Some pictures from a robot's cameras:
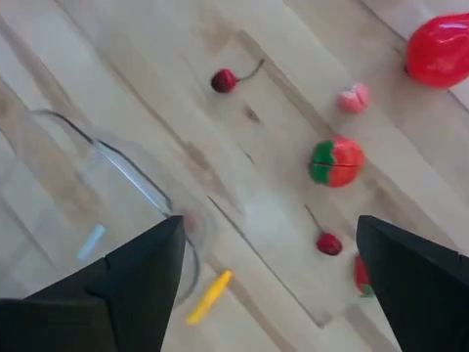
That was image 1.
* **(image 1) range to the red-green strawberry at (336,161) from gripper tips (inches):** 6.4
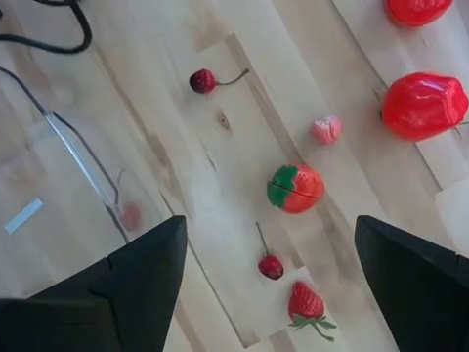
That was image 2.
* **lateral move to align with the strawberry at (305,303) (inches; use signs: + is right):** 1.5
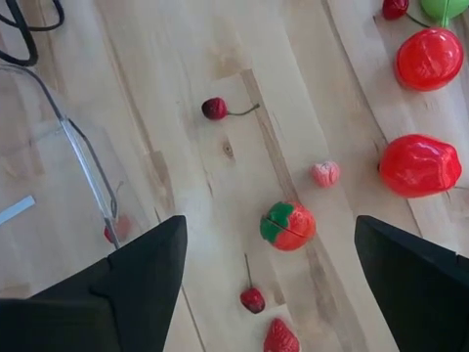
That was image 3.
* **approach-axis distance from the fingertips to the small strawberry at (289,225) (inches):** 5.3
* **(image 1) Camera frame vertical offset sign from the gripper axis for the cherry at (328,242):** down
